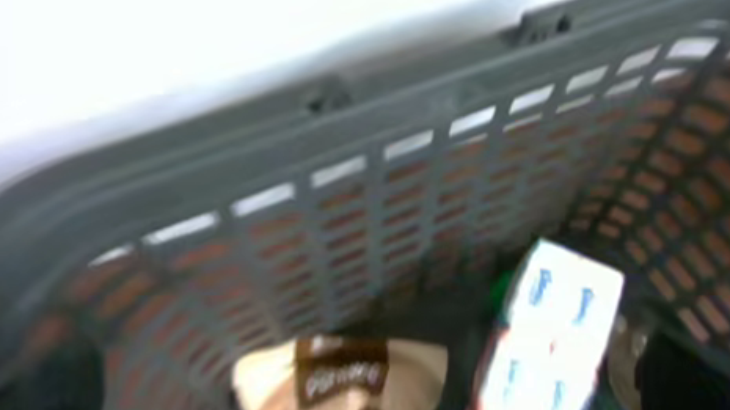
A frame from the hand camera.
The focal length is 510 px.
(1) Relative to the camera, is the surface at <324, 173> nearer than the surface at <520, 140>? Reply YES or NO.
Solution: YES.
(2) Relative to the camera, is the surface at <540, 294> nearer than the surface at <124, 250>? Reply YES or NO.
Solution: NO.
